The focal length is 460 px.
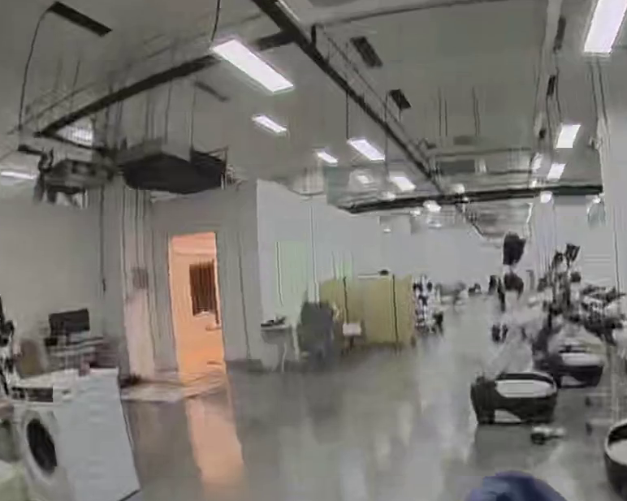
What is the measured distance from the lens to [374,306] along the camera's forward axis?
7.77 metres

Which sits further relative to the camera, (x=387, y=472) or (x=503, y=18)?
(x=503, y=18)

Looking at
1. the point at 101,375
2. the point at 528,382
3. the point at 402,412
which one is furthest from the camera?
the point at 402,412

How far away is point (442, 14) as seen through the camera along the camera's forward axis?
602.1 cm

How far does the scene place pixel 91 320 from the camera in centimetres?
768.4

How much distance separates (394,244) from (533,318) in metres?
4.95

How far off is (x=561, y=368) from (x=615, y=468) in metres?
2.32

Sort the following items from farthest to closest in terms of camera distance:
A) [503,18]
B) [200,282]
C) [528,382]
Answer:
1. [200,282]
2. [503,18]
3. [528,382]

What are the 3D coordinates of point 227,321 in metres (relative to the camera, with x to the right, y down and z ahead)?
(-1.465, 1.125, 7.662)

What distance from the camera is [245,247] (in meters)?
7.56

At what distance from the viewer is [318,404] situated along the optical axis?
4.82 metres

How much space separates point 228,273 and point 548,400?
5663mm

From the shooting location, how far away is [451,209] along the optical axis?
25.284ft

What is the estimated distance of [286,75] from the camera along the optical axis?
4793 mm

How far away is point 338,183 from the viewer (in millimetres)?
8552

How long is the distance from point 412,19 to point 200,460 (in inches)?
242.45

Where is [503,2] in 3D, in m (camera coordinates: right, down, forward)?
(2.297, -3.539, 5.475)

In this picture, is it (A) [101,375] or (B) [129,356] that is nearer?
(A) [101,375]

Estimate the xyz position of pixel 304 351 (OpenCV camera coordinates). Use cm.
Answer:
(-16.6, 156.5, 720.3)

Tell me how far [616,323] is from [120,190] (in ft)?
26.19

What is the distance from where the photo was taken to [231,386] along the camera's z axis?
630.3 centimetres

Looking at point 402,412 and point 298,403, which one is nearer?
point 402,412

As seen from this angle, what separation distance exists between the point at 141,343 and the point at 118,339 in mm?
420
